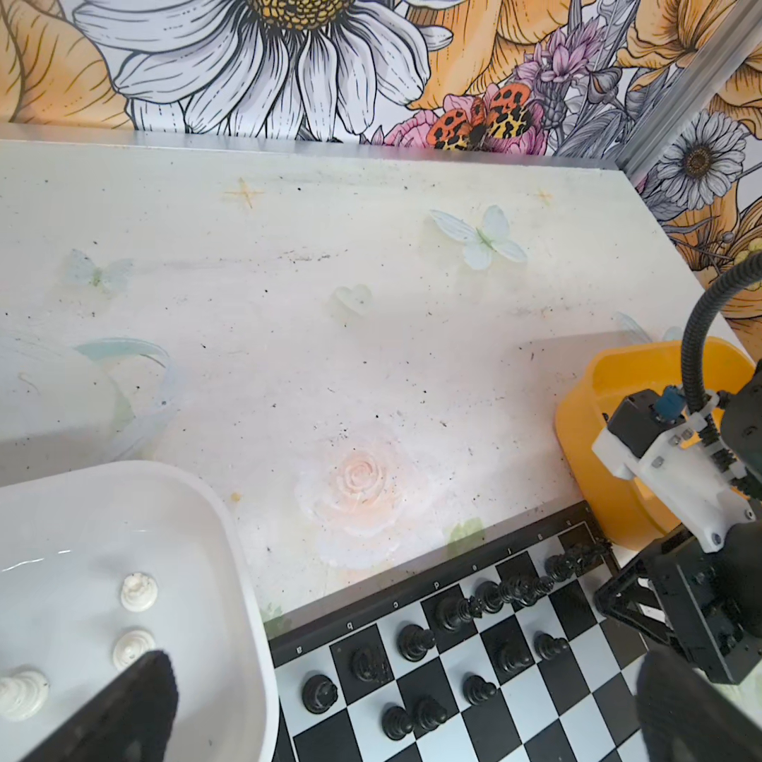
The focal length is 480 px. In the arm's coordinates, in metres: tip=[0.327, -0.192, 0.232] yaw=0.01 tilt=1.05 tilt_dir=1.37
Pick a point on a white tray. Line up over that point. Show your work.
White tray: at (219, 514)
Going straight down, the gripper lands at: (277, 708)
Offset right in the picture ≈ -0.046 m
Offset up in the picture ≈ 0.079 m
Picture right, in the arm's axes = (cos(yaw), sin(yaw)) = (cos(0.01), sin(0.01)) = (1.000, 0.010)
Picture up, in the arm's axes = (-sin(yaw), cos(yaw)) = (-0.010, 1.000)
Move = offset right × picture right + offset up × picture up = -0.046 × (1.000, 0.010) + 0.079 × (-0.010, 1.000) = (-0.047, 0.079) m
Goal = tip + move = (0.327, -0.192) + (-0.047, 0.079) = (0.280, -0.113) m
Distance to move = √((-0.047)² + 0.079²) = 0.092 m
Lined up before the move (within 0.02 m)? 0.092 ≥ 0.02, so no
